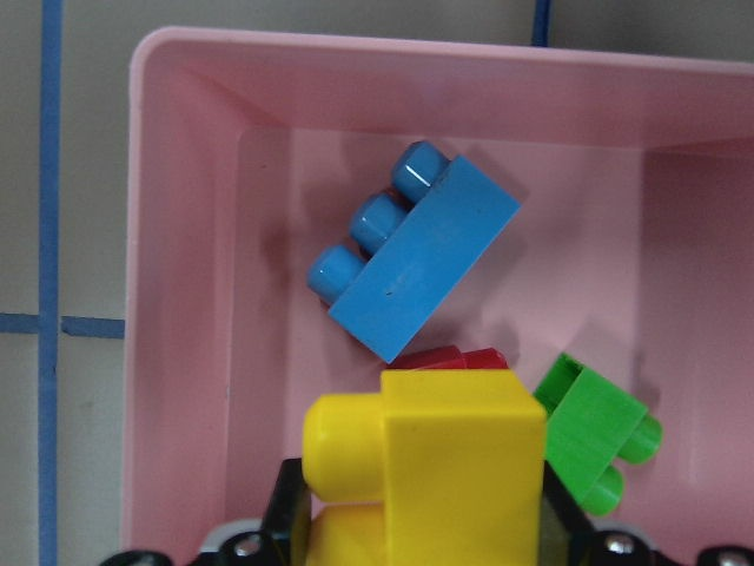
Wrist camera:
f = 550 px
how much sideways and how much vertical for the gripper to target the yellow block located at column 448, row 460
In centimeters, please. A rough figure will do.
0cm right and 2cm up
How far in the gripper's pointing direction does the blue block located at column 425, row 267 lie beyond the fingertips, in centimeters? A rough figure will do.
10cm
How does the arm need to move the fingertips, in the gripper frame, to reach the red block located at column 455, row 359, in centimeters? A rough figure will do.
2cm right, 1cm up and 10cm forward
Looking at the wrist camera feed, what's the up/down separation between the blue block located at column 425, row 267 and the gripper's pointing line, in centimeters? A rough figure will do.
6cm up
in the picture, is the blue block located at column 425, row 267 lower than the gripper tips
no
